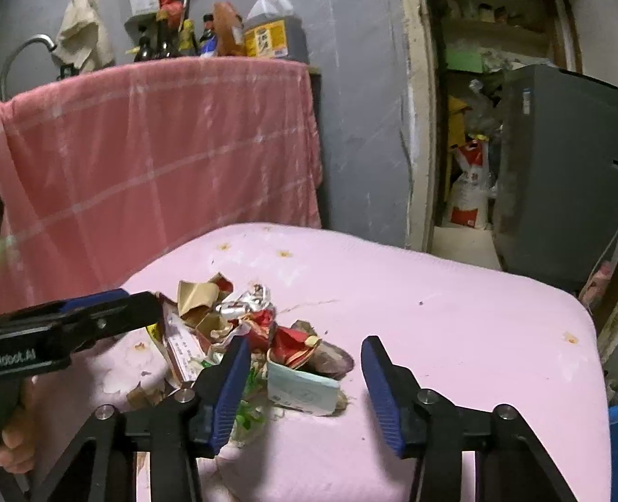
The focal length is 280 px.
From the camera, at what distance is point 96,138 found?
0.215 m

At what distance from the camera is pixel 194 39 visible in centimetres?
58.9

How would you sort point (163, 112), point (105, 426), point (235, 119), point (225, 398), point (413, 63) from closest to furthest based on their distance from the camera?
point (105, 426)
point (225, 398)
point (163, 112)
point (235, 119)
point (413, 63)

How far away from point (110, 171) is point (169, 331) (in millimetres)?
214

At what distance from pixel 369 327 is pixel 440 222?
1.439 metres

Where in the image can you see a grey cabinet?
(564, 171)

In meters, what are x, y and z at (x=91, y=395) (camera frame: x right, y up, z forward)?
(-0.151, -0.097, 0.131)

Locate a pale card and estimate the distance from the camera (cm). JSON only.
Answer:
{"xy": [300, 385], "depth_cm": 12.1}

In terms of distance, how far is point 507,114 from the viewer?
3.017 ft

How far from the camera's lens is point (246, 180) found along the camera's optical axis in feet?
1.447

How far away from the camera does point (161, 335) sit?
144mm

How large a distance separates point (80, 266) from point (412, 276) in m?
0.345

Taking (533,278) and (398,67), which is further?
(533,278)

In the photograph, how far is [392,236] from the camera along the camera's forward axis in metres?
0.699

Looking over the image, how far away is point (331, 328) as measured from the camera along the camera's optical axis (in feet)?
0.635

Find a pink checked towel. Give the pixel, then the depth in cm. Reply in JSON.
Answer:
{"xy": [145, 157], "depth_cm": 27.8}

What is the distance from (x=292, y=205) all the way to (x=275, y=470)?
0.501m

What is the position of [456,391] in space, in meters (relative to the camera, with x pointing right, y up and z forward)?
(0.086, -0.079, 0.131)

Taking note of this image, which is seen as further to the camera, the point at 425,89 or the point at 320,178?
the point at 320,178

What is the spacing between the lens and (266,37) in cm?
49.5

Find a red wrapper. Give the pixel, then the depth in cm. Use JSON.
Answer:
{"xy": [291, 349], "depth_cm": 13.9}
